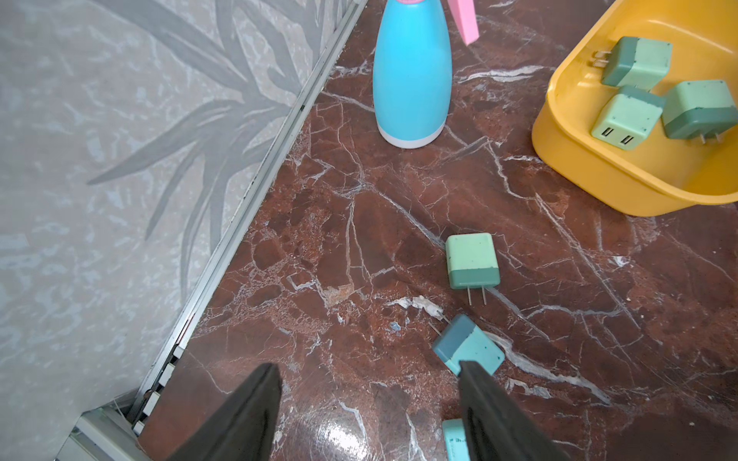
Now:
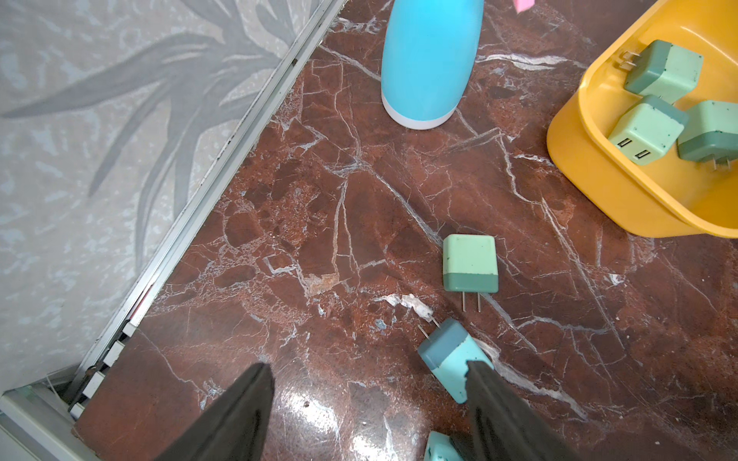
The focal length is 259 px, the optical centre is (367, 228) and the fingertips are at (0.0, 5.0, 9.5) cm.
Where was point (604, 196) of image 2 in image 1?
[593, 183]
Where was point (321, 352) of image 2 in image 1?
[344, 357]
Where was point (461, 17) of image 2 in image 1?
[432, 50]
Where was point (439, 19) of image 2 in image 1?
[413, 56]
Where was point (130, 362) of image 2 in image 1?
[181, 379]
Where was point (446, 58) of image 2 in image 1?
[424, 85]
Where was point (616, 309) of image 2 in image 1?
[625, 290]
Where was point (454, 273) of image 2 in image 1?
[456, 270]
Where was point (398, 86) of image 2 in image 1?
[389, 114]
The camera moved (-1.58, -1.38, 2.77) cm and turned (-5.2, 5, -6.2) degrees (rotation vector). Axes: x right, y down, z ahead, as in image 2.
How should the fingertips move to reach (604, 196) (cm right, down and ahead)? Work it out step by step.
Same point in image 1: (593, 183)
Lens distortion: small
Without the rotation = (593, 183) rotated by (5.2, -5, 6.2) degrees = (563, 185)
Disparity in x = 563 - 604 = -41 px
Pixels from centre = 563 - 367 = 196 px
Depth = (focal length · move right - pixels from centre · move ahead) / disparity = (259 · (-1.58) - 196 · 2.77) / (-41) = (-409.22 - 542.92) / (-41) = -952.14 / (-41) = 23.2 cm
Right of the camera ≈ 21.4 cm
Down from the camera ≈ -2.7 cm
From the fingertips = (right, down, depth) - fingertips = (21.4, -2.7, 23.2) - (0.0, 5.0, 9.5) = (21.4, -7.7, 13.7) cm
Would closing now pinch that exact spot? no
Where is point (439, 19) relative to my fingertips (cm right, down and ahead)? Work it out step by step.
Same point in image 1: (413, 56)
Lens distortion: small, but non-square pixels can throw off triangulation
Depth by eye ≈ 17.5 cm
Right of the camera ≈ 4.9 cm
Down from the camera ≈ -13.3 cm
From the fingertips = (right, down, depth) - fingertips = (4.9, -13.3, 17.5) - (0.0, 5.0, 9.5) = (4.9, -18.3, 8.0) cm
Would closing now pinch that exact spot? no
